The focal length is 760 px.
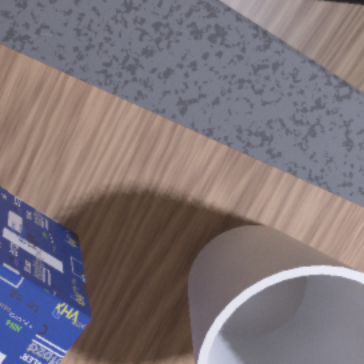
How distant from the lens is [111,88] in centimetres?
30.6

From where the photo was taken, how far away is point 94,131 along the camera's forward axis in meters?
0.308

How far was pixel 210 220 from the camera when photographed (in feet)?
1.073

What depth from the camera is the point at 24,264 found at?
0.799 feet

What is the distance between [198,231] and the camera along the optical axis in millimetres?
327
